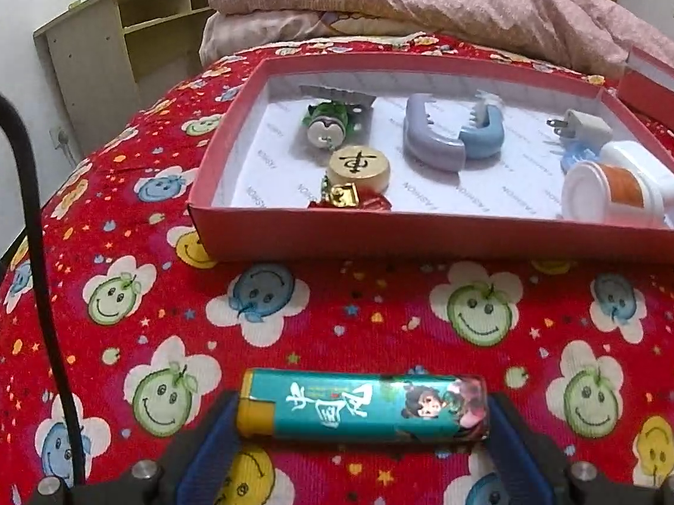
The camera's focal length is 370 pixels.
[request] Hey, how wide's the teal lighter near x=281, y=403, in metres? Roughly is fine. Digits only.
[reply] 0.02
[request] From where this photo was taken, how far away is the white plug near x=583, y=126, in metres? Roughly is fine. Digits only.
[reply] 0.19
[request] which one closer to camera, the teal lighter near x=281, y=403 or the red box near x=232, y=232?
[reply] teal lighter
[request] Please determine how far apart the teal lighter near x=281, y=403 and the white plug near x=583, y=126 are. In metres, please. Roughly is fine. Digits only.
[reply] 0.24
